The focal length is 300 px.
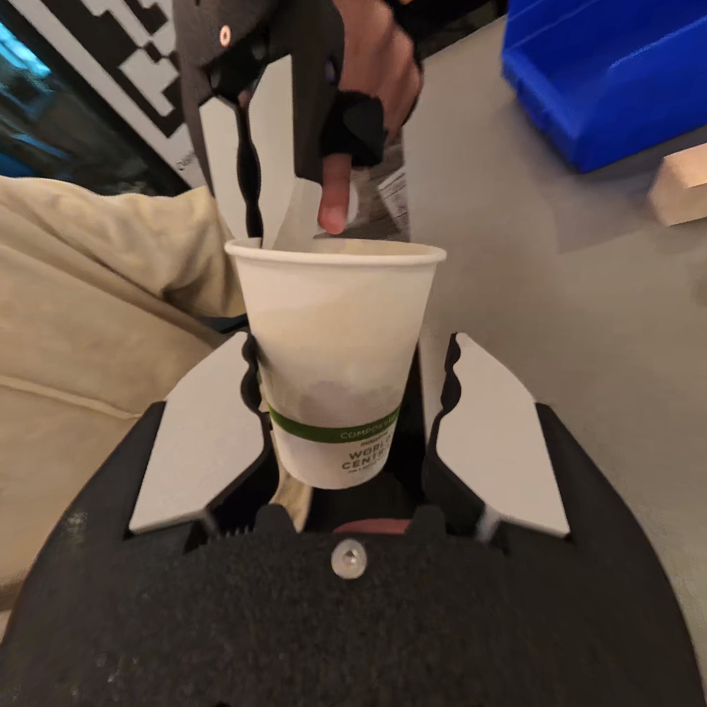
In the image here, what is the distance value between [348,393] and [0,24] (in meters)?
0.53

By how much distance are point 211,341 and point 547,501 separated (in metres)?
0.47

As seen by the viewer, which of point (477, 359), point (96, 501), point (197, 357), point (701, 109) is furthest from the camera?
point (197, 357)

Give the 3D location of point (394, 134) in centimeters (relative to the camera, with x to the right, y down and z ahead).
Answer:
(2.6, -13.5, 18.3)

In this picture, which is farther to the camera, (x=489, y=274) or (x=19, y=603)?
(x=489, y=274)

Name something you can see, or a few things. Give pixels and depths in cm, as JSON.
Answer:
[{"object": "blue bin", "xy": [612, 76], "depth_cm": 22.2}]

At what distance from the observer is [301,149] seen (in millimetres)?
118

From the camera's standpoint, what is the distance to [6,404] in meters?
0.27

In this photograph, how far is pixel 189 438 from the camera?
75 millimetres

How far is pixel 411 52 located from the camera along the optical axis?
0.15m

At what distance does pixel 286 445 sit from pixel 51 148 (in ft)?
14.41

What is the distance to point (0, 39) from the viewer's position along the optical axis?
2.84 m

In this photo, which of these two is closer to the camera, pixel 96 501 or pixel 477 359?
pixel 96 501

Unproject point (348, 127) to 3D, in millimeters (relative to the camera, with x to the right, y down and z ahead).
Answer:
(-2, -95, 125)

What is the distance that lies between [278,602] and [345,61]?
19.9 cm

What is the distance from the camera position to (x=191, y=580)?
0.152 ft

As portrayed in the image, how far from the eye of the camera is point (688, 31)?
0.664 feet

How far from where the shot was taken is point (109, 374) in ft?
1.08
